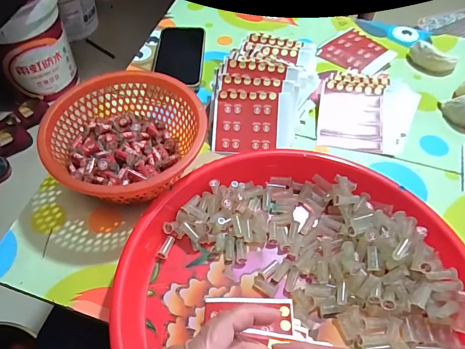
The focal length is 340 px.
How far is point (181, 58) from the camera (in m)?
0.527
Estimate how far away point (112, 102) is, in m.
0.367
